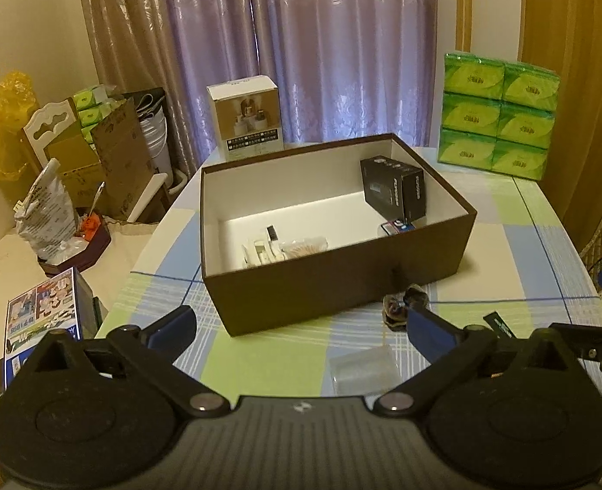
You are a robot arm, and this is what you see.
estimated depth of the surface at (475, 139) - 60.4 centimeters
which farther the surface at (445, 5) vs the surface at (71, 82) - The surface at (71, 82)
more distant: the surface at (386, 166) or the surface at (316, 132) - The surface at (316, 132)
depth difference (the surface at (146, 101) farther than the surface at (475, 313)) - 95.7 centimeters
